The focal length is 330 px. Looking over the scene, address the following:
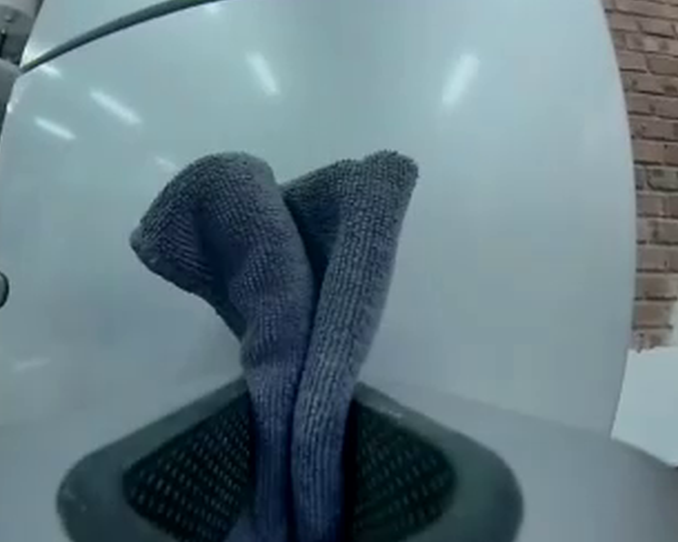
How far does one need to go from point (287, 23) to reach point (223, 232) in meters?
0.14

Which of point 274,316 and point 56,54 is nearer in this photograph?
point 274,316

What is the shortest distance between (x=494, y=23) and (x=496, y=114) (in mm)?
51

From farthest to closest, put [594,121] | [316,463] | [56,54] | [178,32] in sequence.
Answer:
1. [56,54]
2. [178,32]
3. [594,121]
4. [316,463]

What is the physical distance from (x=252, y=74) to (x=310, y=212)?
11.8cm

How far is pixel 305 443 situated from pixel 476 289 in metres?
0.10

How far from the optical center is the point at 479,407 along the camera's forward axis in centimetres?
15.0

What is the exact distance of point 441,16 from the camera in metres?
0.14

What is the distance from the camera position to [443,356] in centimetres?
15.2

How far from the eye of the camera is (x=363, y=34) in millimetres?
148

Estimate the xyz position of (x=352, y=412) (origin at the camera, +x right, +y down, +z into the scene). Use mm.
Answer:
(4, 38, 90)

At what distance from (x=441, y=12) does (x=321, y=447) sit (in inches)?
7.62

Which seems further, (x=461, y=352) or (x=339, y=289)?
(x=461, y=352)

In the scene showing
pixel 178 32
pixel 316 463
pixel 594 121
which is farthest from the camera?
pixel 178 32

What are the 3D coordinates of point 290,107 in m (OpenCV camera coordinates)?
(-0.024, -0.083, 0.157)

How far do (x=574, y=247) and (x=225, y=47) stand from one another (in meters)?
0.21

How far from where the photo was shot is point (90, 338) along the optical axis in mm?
195

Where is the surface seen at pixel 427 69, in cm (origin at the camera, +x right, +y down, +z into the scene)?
(4.6, -9.5, 14.4)

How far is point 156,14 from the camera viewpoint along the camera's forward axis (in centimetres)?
17.1

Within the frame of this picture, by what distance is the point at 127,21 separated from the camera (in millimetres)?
177

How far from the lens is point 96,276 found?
7.50 inches

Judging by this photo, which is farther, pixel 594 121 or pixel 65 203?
pixel 65 203

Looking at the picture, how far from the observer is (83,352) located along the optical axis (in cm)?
19.7
